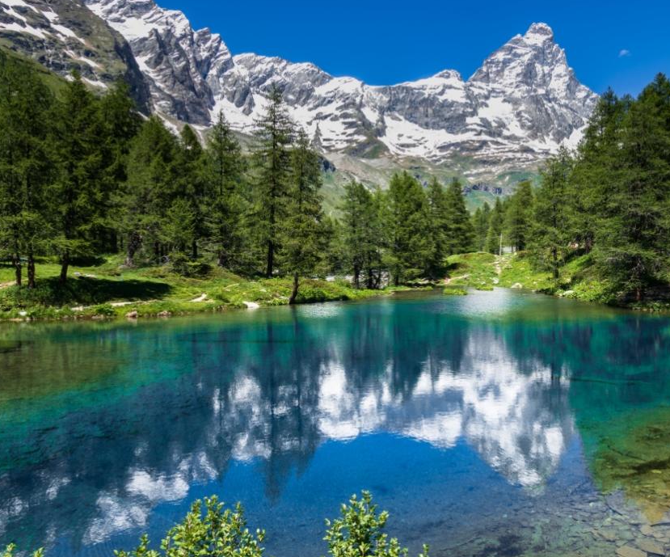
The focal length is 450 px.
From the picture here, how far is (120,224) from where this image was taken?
149 feet

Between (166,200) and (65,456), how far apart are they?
48843mm

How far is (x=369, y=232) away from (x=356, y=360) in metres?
42.8

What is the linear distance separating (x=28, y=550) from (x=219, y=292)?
39.8 metres

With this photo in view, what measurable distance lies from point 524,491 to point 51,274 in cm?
4524

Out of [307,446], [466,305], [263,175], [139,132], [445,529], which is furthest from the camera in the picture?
[139,132]

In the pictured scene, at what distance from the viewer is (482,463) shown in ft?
39.9

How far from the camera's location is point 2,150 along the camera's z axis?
120 ft

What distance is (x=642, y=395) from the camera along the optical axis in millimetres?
17326

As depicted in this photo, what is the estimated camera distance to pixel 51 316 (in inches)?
1409

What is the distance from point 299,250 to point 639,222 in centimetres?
3209

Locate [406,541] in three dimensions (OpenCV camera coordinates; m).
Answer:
(1.37, 5.07, 8.76)

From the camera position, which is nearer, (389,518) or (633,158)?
(389,518)

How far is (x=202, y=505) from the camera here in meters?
10.4

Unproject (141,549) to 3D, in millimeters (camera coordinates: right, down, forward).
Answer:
(-2322, 3237, 5424)

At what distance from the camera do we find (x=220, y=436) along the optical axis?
14.0m

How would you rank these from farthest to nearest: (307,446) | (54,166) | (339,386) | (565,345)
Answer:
(54,166) > (565,345) > (339,386) > (307,446)

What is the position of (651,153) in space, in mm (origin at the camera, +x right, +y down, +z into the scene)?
(29213, -11595, 41517)

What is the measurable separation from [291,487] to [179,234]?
150 feet

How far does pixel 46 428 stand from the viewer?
47.5 feet

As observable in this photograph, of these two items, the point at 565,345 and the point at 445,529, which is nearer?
the point at 445,529

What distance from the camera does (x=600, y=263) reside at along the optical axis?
148 ft

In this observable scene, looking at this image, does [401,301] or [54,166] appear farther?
[401,301]
